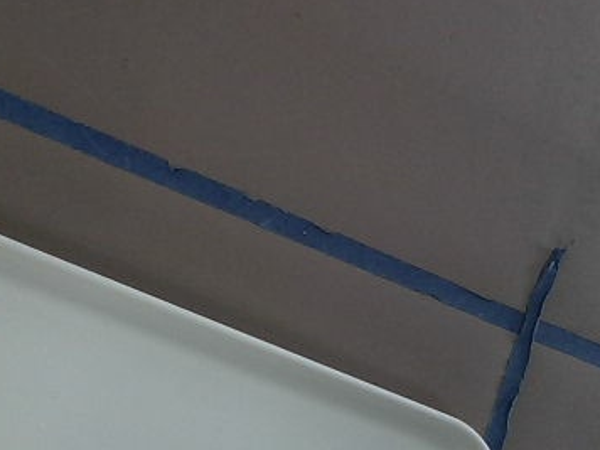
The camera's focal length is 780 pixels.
Find the distance between pixel x=348, y=142 and the camera.
It's roughly 32.4 cm from the lens.
Order pixel x=514, y=160 and pixel x=189, y=410 by distance to the camera: which is closest?
Pixel x=189, y=410 is nearer the lens.
depth from camera for pixel x=494, y=14
It's 35.0 cm away.
Give the depth of pixel x=319, y=199 relative to the camera.
Looks like 31.8 cm.
How much is the distance from pixel x=348, y=142 to pixel x=174, y=233?
Straight line: 8.0 cm.
Not the pixel distance, the real one: how far is pixel x=189, y=410 from pixel x=319, y=199?
It's about 9.7 cm.
How long would a straight line from pixel x=450, y=364 to pixel x=494, y=14 be?
About 15.6 cm, straight-line.
